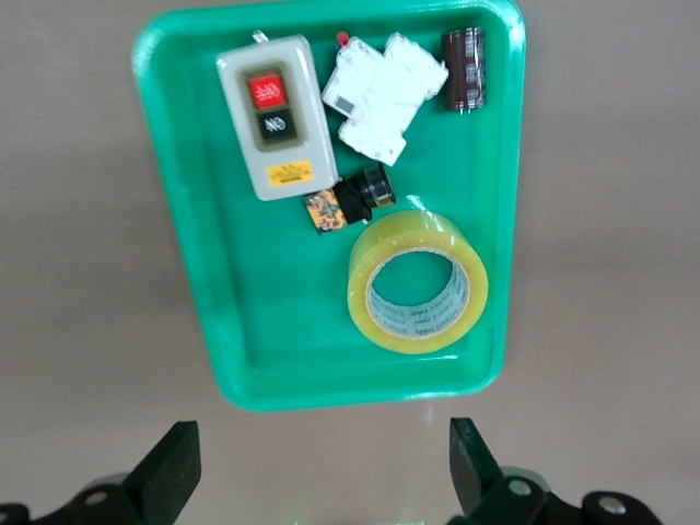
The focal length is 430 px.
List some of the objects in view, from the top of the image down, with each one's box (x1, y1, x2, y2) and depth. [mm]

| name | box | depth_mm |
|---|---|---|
| green plastic tray | [132, 0, 525, 410] | 381 |
| brown cylindrical capacitor | [442, 27, 486, 112] | 282 |
| white plastic part | [323, 33, 448, 166] | 285 |
| white plastic part | [217, 35, 338, 200] | 266 |
| yellow tape roll | [348, 210, 488, 354] | 357 |

